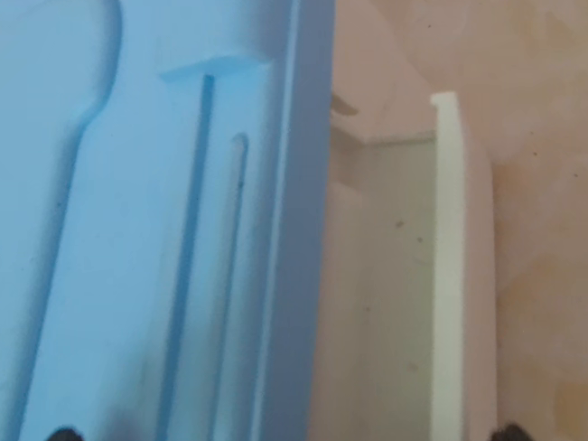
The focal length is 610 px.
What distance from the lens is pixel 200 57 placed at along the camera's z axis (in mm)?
107

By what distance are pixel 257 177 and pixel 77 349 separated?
1.94 inches

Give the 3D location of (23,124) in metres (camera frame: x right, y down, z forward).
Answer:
(-0.066, -0.022, 0.145)

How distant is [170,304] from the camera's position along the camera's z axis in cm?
10.4

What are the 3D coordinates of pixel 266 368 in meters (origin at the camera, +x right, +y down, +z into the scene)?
(-0.004, 0.020, 0.097)

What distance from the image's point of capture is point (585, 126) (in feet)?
0.78

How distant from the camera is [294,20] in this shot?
107 millimetres

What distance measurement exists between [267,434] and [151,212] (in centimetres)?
4.2

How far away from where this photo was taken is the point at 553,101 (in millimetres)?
246

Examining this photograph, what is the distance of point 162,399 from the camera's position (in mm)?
101

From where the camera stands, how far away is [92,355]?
11.6 cm

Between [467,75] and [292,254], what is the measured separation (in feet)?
0.65

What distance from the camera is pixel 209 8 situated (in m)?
0.11

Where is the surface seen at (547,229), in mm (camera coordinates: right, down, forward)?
(98, 1, 240)

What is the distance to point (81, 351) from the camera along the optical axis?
11.8 cm
